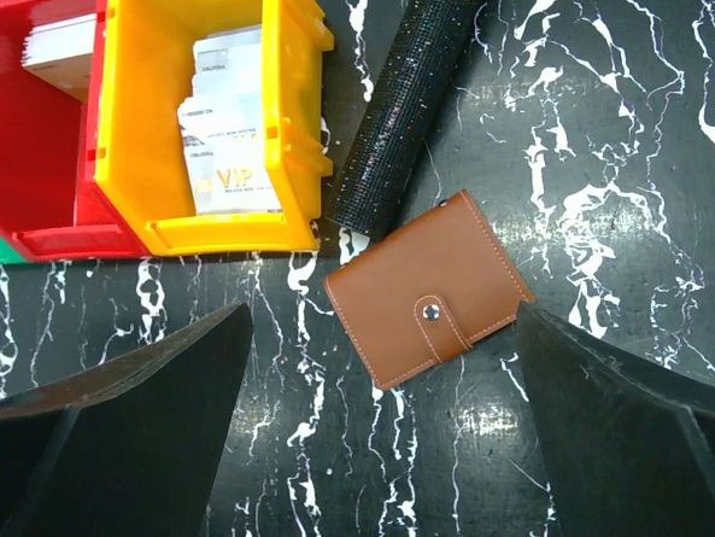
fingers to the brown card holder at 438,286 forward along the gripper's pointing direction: 7.9 cm
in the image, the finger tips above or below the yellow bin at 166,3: below
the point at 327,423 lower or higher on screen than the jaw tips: lower
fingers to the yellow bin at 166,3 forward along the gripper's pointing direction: 24.4 cm
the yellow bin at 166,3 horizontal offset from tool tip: left by 14.4 cm
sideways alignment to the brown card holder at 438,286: right by 3.1 cm
